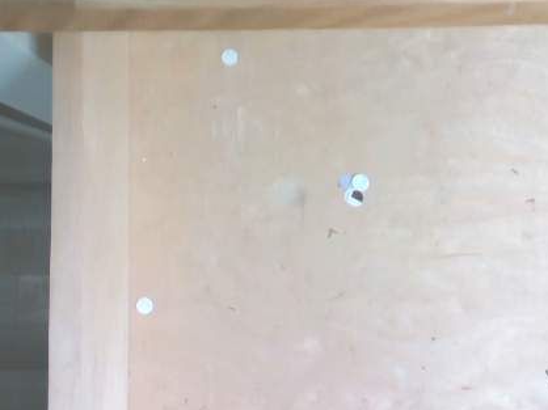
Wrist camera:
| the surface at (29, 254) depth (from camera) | 114 cm |
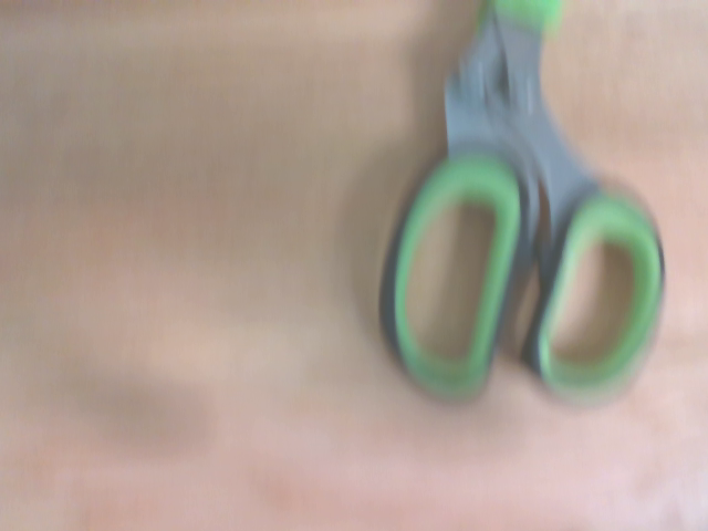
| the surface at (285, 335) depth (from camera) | 19 cm |
